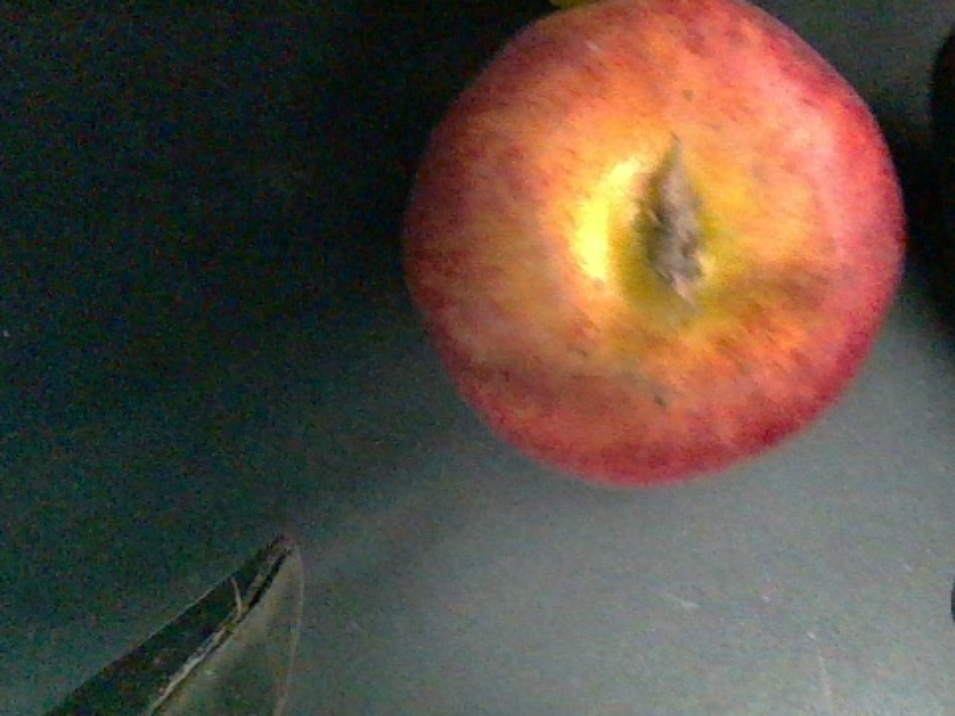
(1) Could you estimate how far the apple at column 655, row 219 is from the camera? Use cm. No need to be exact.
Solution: From the viewpoint of this photo, the apple at column 655, row 219 is 10 centimetres away.
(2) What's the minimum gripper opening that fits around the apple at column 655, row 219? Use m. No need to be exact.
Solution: The apple at column 655, row 219 is roughly 0.07 metres across.
